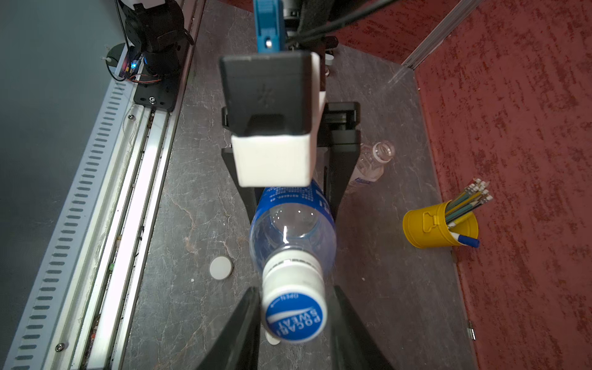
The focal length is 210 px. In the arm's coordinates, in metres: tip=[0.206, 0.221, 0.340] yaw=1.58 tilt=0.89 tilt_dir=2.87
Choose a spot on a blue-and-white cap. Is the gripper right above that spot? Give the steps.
Blue-and-white cap: at (294, 317)
Going straight down, the gripper lands at: (293, 299)
Gap right in the image ~ -0.003 m
Gap up in the image ~ -0.005 m
Image right, in the arm's axes = (cos(yaw), sin(yaw)) = (cos(1.58), sin(1.58)) = (-0.009, 1.000)
Image up, in the arm's axes = (-sin(yaw), cos(yaw)) = (-1.000, -0.009)
Move = gap right * image right + gap up * image up = -0.003 * (-0.009, 1.000) + (-0.005) * (-1.000, -0.009) = (0.005, -0.003) m
Target = tip + move = (0.206, 0.221) + (0.005, -0.003) = (0.211, 0.218) m
Length of the move = sqrt(0.005**2 + (-0.003)**2) = 0.006 m
Lined up (within 0.02 m)? 0.006 < 0.02, so yes
